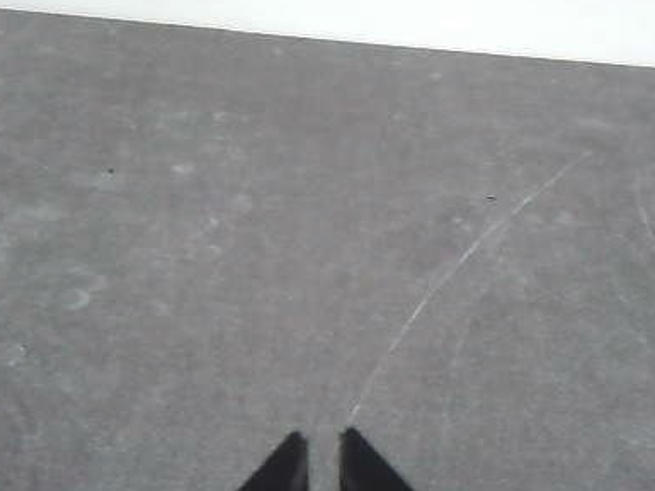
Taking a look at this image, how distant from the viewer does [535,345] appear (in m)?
0.352

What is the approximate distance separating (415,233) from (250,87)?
22.4 centimetres

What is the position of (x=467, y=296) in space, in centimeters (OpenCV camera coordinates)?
(6.9, 2.5, 37.9)

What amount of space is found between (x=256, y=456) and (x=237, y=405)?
26 millimetres

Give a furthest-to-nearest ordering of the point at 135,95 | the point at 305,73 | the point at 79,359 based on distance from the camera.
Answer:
the point at 305,73, the point at 135,95, the point at 79,359

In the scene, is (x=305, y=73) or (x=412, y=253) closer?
(x=412, y=253)

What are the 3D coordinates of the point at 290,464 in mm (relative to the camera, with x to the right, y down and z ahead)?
(-5, 31, 107)

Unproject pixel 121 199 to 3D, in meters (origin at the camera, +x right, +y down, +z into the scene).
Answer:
(-0.113, -0.025, 0.420)

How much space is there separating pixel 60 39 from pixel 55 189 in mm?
257

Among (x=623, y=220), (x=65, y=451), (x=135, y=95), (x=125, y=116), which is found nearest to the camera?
(x=65, y=451)

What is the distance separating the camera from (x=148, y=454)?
27.1 centimetres

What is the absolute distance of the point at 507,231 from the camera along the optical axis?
1.443 ft

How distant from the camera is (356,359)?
1.080 feet

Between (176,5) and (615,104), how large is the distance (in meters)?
0.386

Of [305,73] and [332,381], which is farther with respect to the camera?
[305,73]

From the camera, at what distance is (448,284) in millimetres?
386

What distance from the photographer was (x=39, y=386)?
292 mm

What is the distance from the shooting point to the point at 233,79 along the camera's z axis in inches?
23.48

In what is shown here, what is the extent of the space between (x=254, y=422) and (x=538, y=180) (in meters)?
0.291

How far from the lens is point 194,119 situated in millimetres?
524

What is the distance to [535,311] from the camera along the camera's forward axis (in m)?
0.375

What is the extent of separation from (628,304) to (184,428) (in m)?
0.235

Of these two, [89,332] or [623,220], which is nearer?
[89,332]
